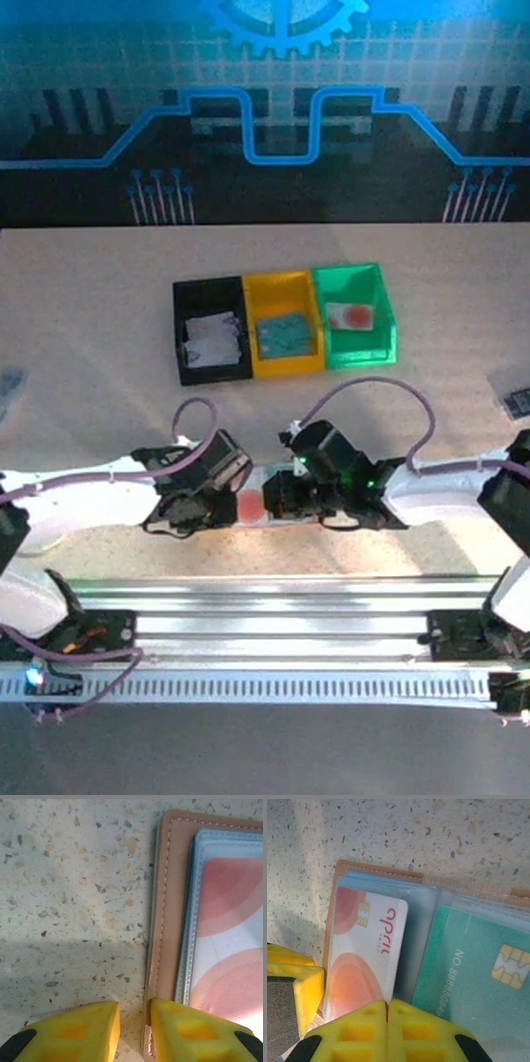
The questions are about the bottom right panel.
From the camera's point of view, which is nearer: the teal chip card at column 471, row 980 or the spot at pixel column 400, row 998?
=> teal chip card at column 471, row 980
Along the viewing direction, how far away is the spot at pixel column 373, row 953? Answer in millimetres. Leave out the unit.
=> 98
distance from camera to the spot at pixel column 517, row 952? Answer in millimetres. Leave out the unit.
=> 72
